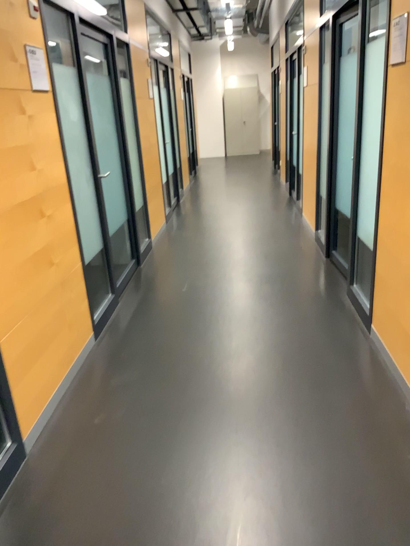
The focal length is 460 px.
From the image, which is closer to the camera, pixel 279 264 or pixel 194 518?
pixel 194 518

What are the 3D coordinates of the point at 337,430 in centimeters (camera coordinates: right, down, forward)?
(61, 75, 208)

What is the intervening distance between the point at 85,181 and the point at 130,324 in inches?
41.6

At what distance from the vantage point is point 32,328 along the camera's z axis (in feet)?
7.13

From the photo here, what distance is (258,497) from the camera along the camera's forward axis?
1.76 metres

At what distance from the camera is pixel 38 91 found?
2338mm

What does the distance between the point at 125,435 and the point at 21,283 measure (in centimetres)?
86

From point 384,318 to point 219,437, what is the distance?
1171 mm

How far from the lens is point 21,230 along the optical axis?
2.11 m

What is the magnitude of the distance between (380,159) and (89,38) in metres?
2.43

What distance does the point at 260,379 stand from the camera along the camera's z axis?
2516mm

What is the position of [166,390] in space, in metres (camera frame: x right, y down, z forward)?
(-0.20, 0.67, 2.47)

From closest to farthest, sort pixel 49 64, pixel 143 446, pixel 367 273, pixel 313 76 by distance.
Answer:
1. pixel 143 446
2. pixel 49 64
3. pixel 367 273
4. pixel 313 76

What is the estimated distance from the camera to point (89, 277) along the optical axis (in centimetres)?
304

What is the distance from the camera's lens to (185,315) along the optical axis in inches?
133

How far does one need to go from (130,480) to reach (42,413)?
68 centimetres

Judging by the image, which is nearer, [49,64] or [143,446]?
[143,446]

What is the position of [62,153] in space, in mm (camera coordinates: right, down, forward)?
(-821, -656, 2633)

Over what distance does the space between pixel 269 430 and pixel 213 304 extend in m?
1.50

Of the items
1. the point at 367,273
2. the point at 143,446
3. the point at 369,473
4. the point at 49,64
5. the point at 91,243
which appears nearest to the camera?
the point at 369,473

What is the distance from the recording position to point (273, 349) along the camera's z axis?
2814 millimetres

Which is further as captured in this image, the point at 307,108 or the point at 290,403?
the point at 307,108

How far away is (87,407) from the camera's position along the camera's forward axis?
238cm
